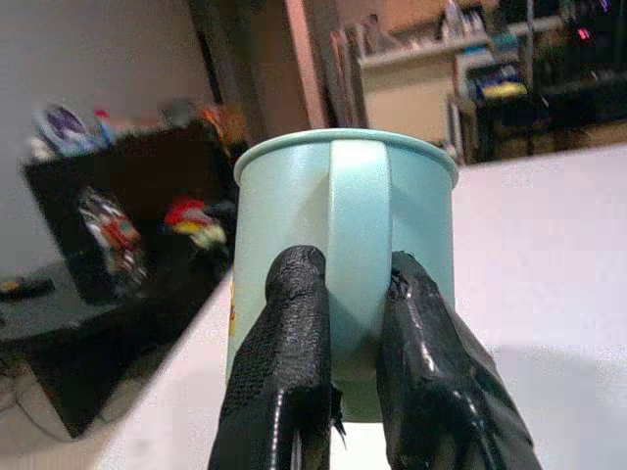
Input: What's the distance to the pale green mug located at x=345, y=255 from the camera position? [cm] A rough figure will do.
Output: Approximately 8 cm.
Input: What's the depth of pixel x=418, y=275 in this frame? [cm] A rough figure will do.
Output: Approximately 8 cm.
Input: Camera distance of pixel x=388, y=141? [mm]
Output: Approximately 104 mm.
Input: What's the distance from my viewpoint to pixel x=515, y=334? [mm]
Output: Approximately 334 mm.
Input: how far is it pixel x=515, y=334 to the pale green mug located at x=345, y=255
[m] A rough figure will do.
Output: Approximately 0.31 m.
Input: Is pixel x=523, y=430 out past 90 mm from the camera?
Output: No.
